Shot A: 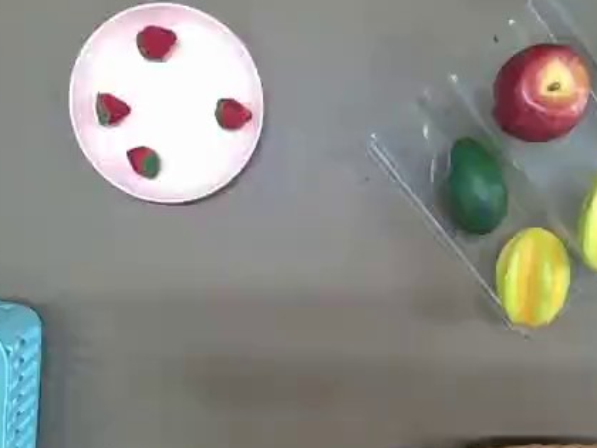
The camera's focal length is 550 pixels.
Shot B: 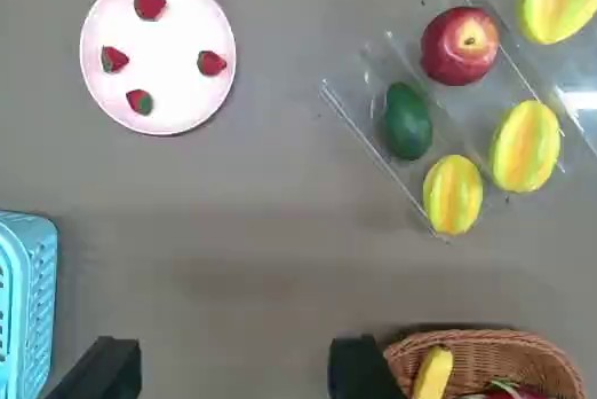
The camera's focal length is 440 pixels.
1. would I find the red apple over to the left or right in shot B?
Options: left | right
right
